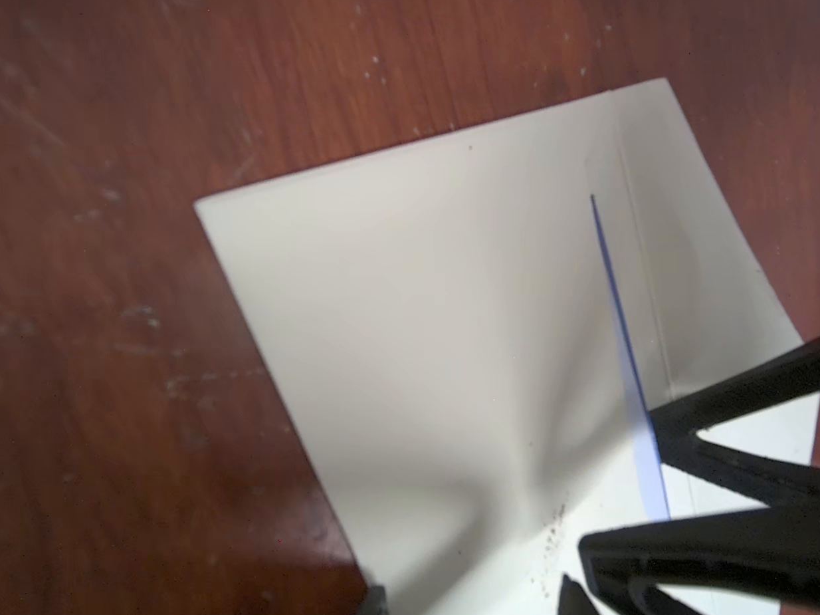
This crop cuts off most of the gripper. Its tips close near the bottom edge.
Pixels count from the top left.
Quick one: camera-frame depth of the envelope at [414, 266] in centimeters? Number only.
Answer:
9.7
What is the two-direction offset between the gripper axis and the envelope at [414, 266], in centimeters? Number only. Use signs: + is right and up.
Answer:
[-1.2, 5.9]
